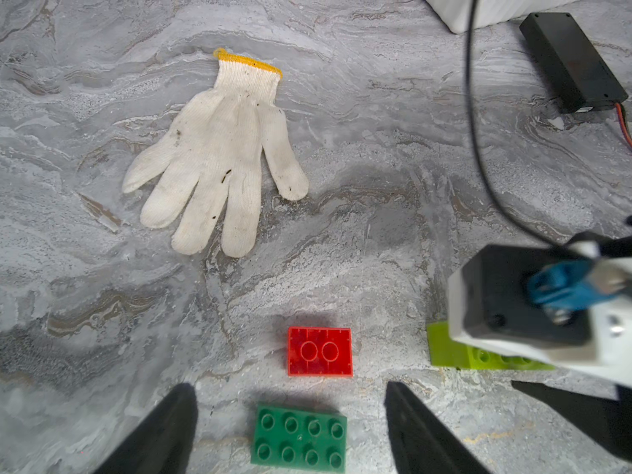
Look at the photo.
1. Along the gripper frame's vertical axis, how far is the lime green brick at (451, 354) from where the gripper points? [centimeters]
8.0 cm down.
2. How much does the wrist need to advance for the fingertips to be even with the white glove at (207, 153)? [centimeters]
21.4 cm.
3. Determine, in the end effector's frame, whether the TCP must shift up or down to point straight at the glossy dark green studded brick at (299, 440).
Down.
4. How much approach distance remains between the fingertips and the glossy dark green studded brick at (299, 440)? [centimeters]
5.3 cm.
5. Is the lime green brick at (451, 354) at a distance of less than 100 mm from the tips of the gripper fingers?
No.
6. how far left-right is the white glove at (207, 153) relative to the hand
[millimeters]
81 mm to the left.
